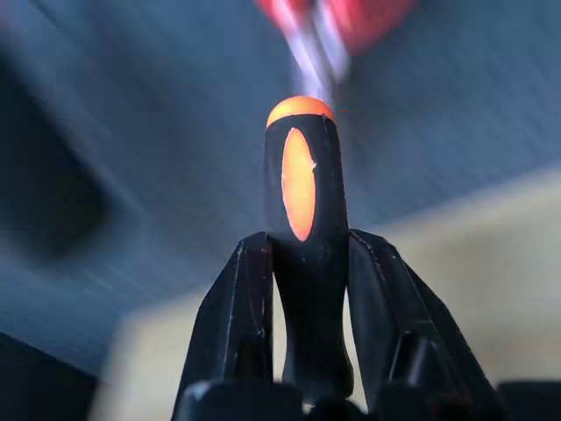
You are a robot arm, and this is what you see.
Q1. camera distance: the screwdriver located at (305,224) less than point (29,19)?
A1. yes

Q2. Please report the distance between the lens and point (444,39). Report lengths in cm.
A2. It's roughly 18.8 centimetres from the lens.

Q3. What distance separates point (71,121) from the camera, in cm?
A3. Roughly 22.7 centimetres from the viewpoint.

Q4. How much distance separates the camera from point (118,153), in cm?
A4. It's 24.4 centimetres away.

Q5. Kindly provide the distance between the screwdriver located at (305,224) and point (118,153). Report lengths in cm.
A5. Straight line: 19.9 centimetres.

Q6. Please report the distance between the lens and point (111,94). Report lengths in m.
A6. The depth is 0.212 metres.

